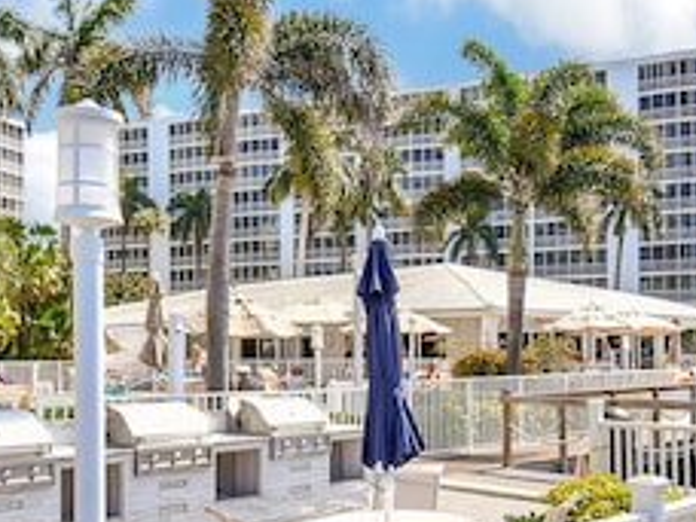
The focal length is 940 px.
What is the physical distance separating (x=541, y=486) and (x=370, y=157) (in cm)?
853

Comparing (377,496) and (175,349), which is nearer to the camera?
(377,496)

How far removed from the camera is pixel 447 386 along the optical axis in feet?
47.7

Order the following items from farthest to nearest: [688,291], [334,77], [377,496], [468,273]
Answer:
1. [688,291]
2. [468,273]
3. [334,77]
4. [377,496]

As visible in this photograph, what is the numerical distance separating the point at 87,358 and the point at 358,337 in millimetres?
15301

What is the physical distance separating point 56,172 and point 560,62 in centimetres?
1902

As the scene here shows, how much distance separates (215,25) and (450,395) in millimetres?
6629

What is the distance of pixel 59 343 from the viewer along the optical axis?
74.7 ft

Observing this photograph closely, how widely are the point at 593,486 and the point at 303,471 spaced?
4.29 m

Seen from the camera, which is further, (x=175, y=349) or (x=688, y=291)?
(x=688, y=291)

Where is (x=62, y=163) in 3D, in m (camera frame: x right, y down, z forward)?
(-0.88, -0.29, 2.94)

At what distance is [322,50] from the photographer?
1583 cm

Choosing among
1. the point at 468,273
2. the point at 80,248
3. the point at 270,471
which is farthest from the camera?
the point at 468,273

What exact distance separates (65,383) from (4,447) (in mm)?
13053

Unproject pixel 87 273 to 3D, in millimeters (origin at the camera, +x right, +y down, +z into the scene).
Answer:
(-808, 47, 2919)

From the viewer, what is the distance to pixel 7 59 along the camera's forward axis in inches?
970

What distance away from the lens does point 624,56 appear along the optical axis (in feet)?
234

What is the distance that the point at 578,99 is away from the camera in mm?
20422

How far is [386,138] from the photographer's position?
17158mm

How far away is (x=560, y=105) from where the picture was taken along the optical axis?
66.4ft

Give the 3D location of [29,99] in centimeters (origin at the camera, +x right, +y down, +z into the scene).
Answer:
(-834, -411, 2524)

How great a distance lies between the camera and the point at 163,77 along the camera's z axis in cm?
1504

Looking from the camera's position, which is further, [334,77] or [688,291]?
[688,291]
